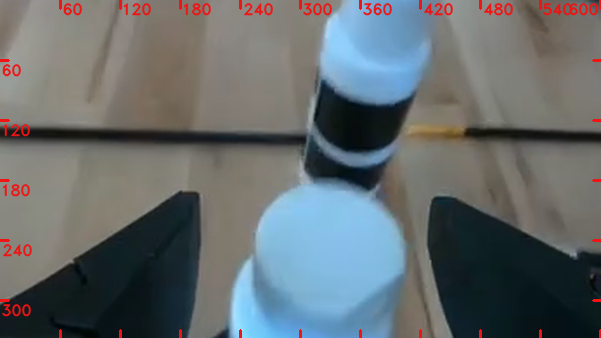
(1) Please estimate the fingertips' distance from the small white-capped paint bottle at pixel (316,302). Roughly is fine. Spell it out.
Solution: two centimetres
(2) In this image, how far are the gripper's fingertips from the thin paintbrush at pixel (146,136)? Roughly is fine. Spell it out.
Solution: fourteen centimetres
